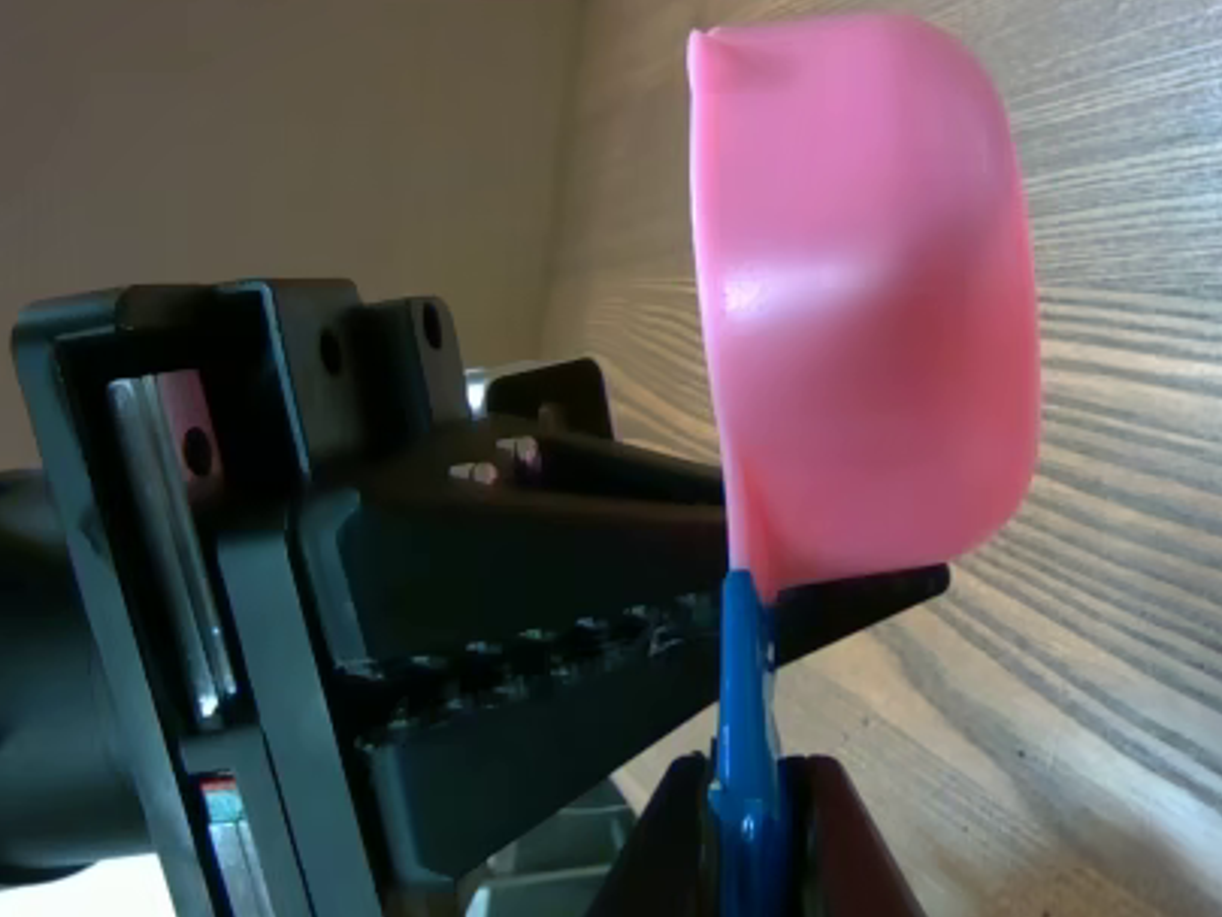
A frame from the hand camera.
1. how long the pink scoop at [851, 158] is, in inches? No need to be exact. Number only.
2
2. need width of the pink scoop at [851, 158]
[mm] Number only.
34
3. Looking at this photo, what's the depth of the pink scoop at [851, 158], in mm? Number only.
97
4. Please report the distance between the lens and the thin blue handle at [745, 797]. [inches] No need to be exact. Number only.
3
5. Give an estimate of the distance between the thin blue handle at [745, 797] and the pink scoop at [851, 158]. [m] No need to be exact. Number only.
0.06
